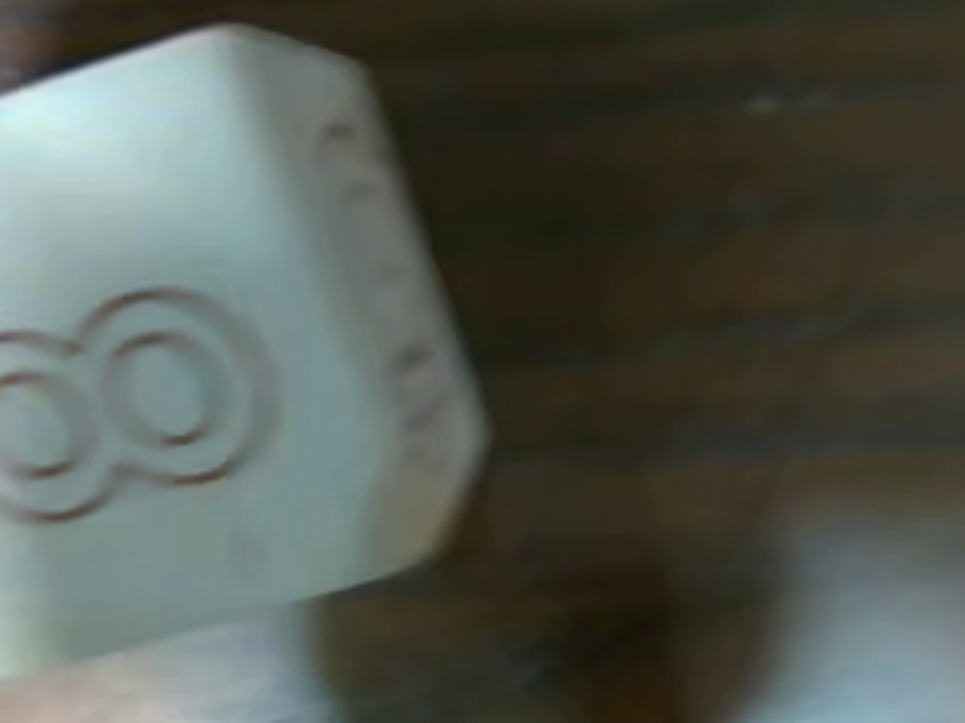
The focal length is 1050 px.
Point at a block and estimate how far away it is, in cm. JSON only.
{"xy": [98, 282], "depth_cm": 5.6}
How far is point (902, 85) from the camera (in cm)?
7.9
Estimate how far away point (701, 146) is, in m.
0.081
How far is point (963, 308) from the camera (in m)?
0.085
